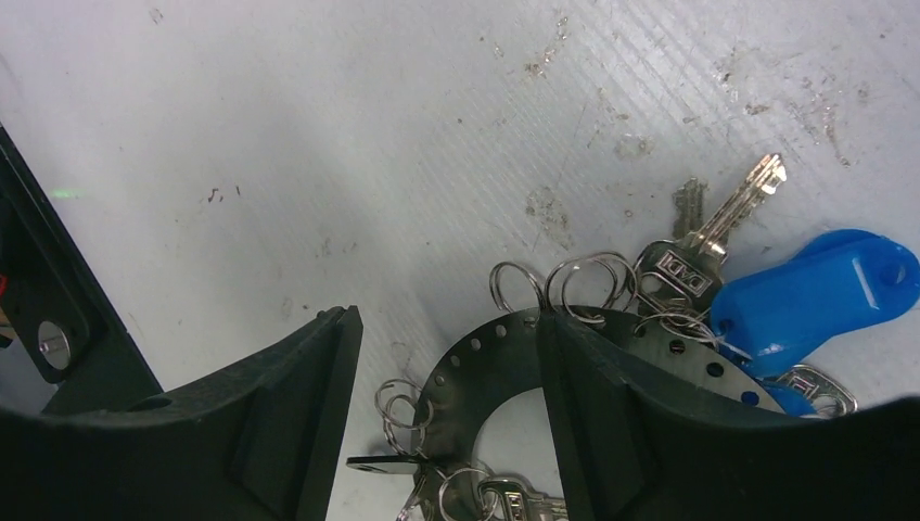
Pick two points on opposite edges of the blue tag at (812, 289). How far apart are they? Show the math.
Physical span ≈ 2.2 cm
Edges: (796, 255), (835, 335)
Span in pixels = √((835 - 796)² + (335 - 255)²) = 89 px
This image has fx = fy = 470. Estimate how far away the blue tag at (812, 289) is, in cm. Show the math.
Distance from the camera = focal length × physical span / span in pixels = 470 × 2.2 / 89 = 11.6 cm
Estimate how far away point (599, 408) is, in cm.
9.0
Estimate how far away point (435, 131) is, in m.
0.164
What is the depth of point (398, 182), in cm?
17.3
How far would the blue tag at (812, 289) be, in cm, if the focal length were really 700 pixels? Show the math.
Distance from the camera = focal length × physical span / span in pixels = 700 × 2.2 / 89 = 17.3 cm
